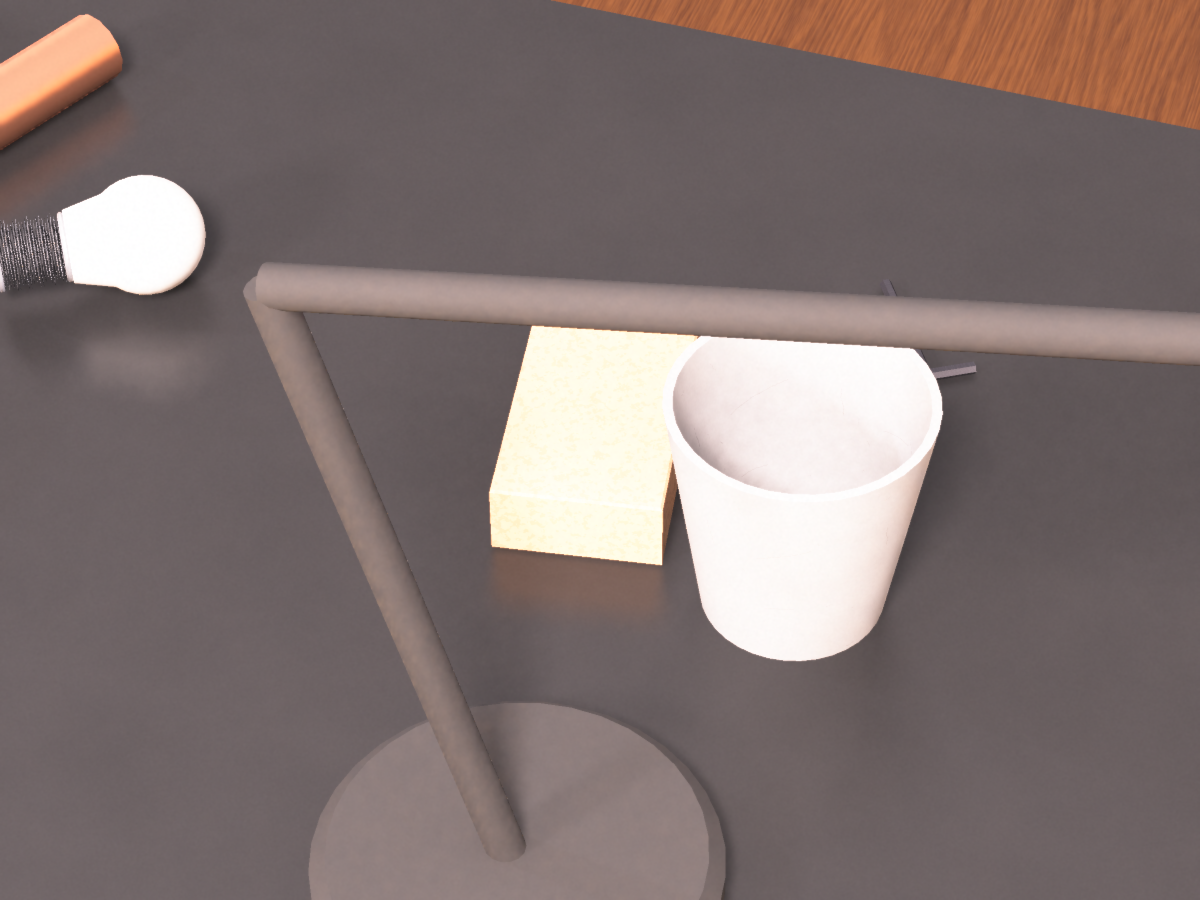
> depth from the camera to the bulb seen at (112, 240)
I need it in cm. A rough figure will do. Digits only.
108
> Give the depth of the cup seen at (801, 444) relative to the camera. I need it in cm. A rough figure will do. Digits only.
100
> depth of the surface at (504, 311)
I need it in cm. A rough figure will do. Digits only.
75
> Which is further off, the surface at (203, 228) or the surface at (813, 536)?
surface at (203, 228)
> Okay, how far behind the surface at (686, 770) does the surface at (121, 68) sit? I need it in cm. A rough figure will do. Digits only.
26
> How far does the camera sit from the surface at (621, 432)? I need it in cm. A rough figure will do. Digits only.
102
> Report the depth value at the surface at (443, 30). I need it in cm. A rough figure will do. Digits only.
122
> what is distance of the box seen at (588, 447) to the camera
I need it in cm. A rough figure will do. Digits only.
101
